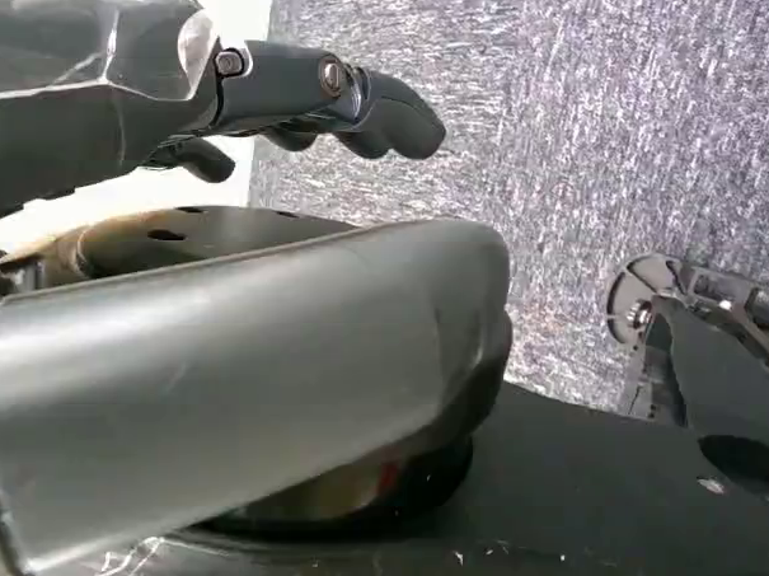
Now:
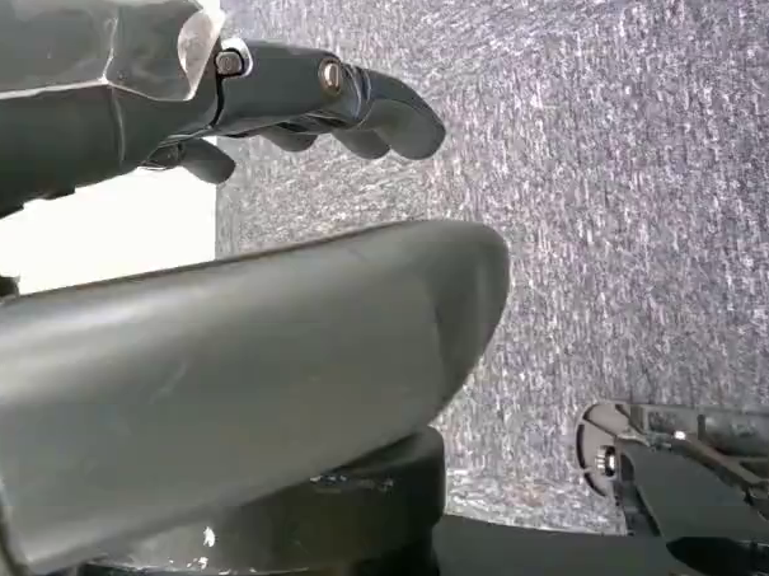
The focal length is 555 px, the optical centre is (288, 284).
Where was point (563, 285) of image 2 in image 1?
[654, 125]
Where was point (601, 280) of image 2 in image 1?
[704, 125]
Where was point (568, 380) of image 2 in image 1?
[624, 226]
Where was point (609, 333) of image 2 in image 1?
[689, 185]
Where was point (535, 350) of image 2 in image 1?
[599, 189]
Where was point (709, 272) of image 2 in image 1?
out of view
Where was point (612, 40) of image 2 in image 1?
out of view
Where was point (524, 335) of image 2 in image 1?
[592, 170]
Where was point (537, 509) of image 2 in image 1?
[549, 340]
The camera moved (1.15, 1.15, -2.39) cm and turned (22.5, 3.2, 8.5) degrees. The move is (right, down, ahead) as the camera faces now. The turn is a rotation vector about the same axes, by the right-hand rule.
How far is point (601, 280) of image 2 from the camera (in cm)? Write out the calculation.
Match in image 1: (704, 125)
Lens distortion: small
With the camera's turn undone = (704, 125) rotated by (-22.5, -3.2, -8.5) degrees = (629, 296)
Disparity in x = 629 − 601 = 28 px
Pixels from centre = 629 − 288 = 341 px
Depth = (focal length × move right − pixels from centre × move ahead) ÷ disparity = (555 × 1.15 − 341 × (-2.39)) ÷ 28 = (638.25 − (-814.99)) ÷ 28 = 1453.24 ÷ 28 = 51.9 cm
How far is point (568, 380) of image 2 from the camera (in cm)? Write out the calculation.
Match in image 1: (624, 226)
Lens distortion: small
With the camera's turn undone = (624, 226) rotated by (-22.5, -3.2, -8.5) degrees = (593, 399)
Disparity in x = 593 − 568 = 25 px
Pixels from centre = 593 − 288 = 305 px
Depth = (focal length × move right − pixels from centre × move ahead) ÷ disparity = (555 × 1.15 − 305 × (-2.39)) ÷ 25 = (638.25 − (-728.95)) ÷ 25 = 1367.2 ÷ 25 = 54.7 cm
